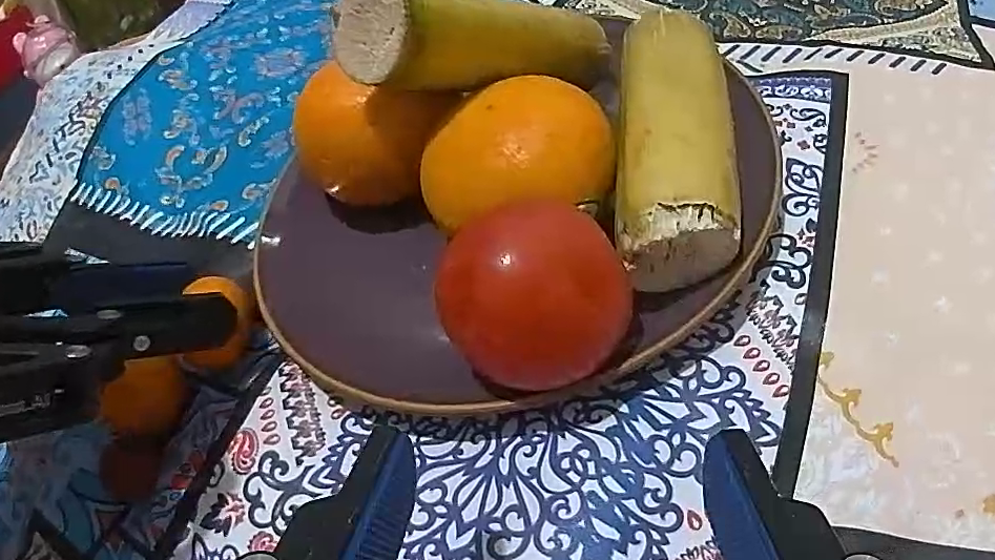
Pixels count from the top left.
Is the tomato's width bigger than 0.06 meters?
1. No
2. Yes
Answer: 1
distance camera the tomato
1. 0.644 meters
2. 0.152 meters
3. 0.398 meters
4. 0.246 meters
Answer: 2
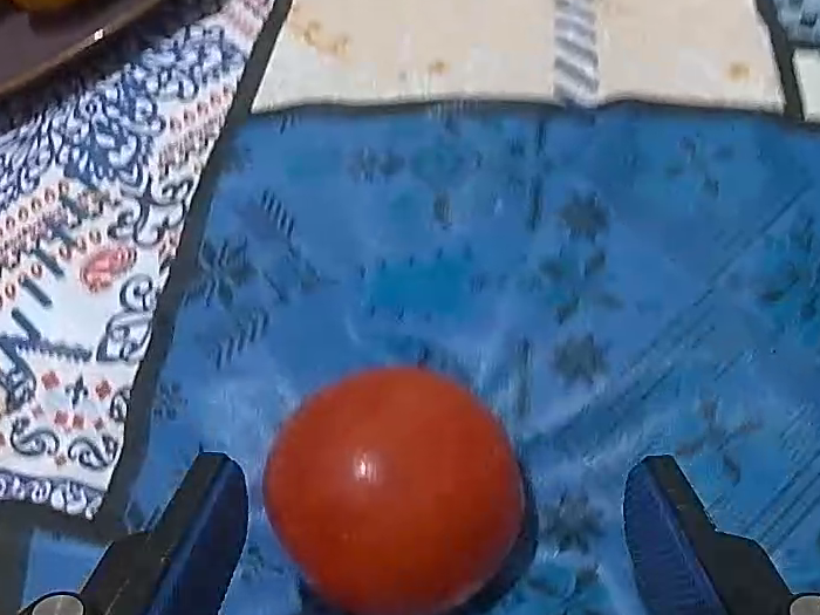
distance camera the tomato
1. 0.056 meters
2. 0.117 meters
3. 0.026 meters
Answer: 2
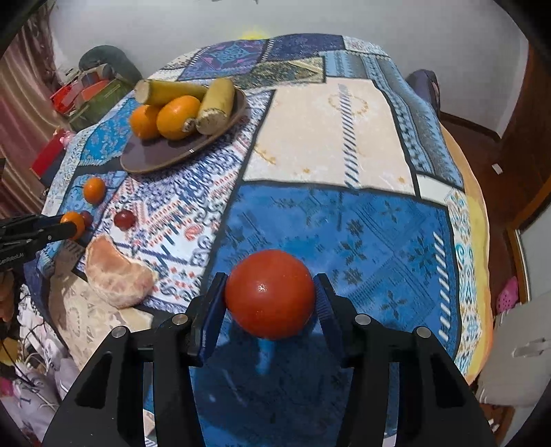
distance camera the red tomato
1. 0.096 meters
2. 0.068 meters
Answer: 1
